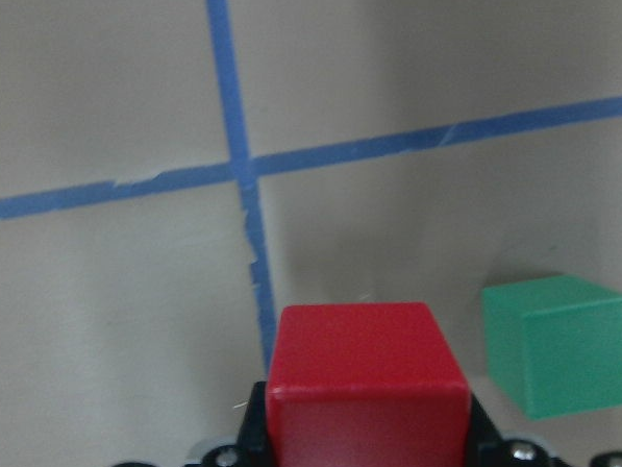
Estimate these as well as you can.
- Estimate the camera's range to pixel (81, 342). No need to be exact.
- 25 cm
- Estimate the camera's range to pixel (185, 166). No need to be exact.
- 25 cm
- Estimate the camera's range to pixel (314, 249). No need to be exact.
- 25 cm
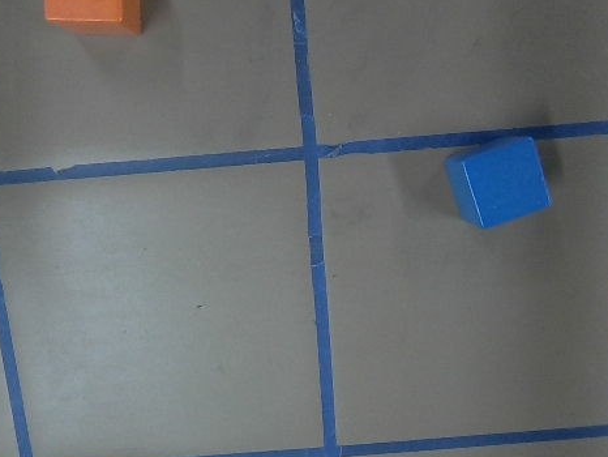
- Estimate the camera's range to pixel (285, 328). No need to be exact.
- 47 cm
- Estimate the camera's range to pixel (94, 59). No need to be exact.
- 44 cm
- Estimate the camera's range to pixel (76, 358). No need to be exact.
- 47 cm
